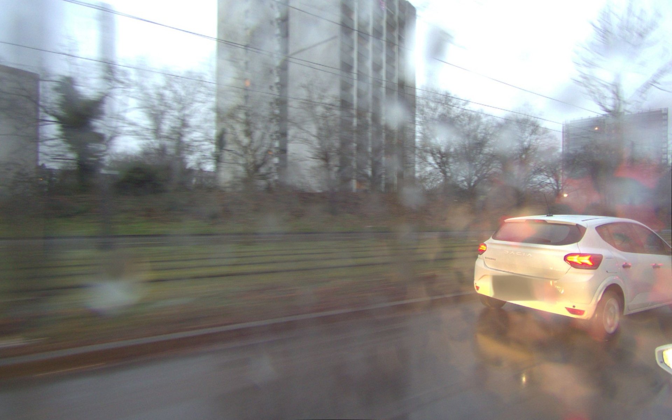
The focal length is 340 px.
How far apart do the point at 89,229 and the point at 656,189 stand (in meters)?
47.8

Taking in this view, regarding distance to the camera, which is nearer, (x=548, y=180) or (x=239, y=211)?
(x=239, y=211)

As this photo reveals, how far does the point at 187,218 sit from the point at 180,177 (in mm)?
7902

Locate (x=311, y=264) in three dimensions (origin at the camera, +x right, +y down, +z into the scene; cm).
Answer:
(-69, 127, 872)

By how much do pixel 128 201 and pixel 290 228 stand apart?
10.9m

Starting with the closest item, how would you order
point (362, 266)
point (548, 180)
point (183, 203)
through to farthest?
1. point (362, 266)
2. point (183, 203)
3. point (548, 180)

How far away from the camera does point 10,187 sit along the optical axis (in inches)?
887

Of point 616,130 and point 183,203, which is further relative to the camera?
point 183,203

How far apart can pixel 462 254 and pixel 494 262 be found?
0.48m

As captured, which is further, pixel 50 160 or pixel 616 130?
pixel 50 160

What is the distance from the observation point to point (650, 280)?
4.82m

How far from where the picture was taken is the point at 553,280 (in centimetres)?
377

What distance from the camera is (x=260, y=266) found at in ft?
27.7

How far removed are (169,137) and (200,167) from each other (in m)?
6.26

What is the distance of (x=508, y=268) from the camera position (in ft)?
13.4

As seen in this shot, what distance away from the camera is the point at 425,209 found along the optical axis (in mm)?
35080

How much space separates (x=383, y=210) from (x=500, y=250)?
1107 inches

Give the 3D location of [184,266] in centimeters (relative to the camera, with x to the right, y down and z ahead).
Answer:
(-362, 122, 807)

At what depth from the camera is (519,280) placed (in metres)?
3.99

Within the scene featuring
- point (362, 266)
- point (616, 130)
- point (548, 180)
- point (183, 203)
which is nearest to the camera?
point (362, 266)

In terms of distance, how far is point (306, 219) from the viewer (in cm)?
2717

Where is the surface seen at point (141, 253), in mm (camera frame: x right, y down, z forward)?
(-6244, 1237, 10925)

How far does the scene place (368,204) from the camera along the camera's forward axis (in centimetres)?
3280
